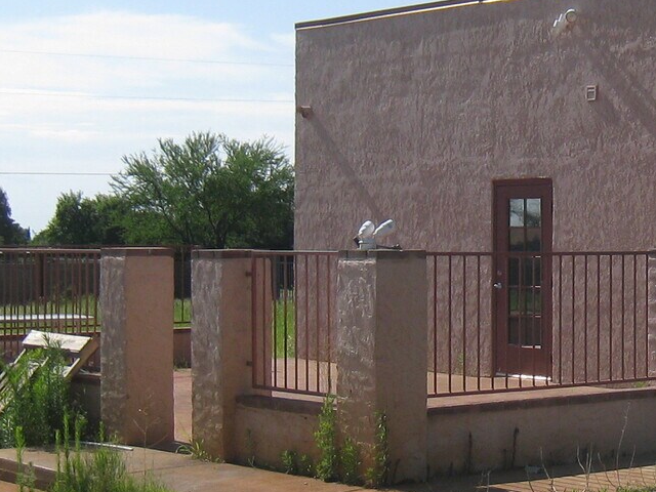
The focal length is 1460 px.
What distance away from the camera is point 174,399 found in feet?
46.1

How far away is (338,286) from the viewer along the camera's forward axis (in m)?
9.65

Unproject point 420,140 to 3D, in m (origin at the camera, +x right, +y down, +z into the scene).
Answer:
(1.09, -1.24, 17.24)

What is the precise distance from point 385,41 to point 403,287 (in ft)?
28.6

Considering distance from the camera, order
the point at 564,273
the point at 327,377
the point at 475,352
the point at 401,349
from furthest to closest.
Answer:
the point at 475,352 → the point at 564,273 → the point at 327,377 → the point at 401,349

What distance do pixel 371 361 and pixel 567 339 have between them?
631 centimetres

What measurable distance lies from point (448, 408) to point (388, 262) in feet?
3.74

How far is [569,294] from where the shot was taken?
1471 centimetres

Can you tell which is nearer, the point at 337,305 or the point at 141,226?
the point at 337,305

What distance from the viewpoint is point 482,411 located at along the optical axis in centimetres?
987

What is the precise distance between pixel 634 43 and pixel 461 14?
256 cm

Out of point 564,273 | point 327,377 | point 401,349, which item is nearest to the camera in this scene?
point 401,349

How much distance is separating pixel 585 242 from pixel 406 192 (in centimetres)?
276

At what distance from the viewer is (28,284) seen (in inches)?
567

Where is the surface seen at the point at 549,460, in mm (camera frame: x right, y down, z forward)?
(1542, 1499, 10143)

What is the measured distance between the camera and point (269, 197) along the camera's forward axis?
39110 mm

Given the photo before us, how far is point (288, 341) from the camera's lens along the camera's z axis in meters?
11.2

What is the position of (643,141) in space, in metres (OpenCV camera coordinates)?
(3.24, -1.07, 14.81)

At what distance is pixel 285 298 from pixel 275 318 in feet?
1.88

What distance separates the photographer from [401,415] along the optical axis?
9.46 metres

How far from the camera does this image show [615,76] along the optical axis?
1510cm

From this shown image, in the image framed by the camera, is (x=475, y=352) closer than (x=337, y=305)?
No
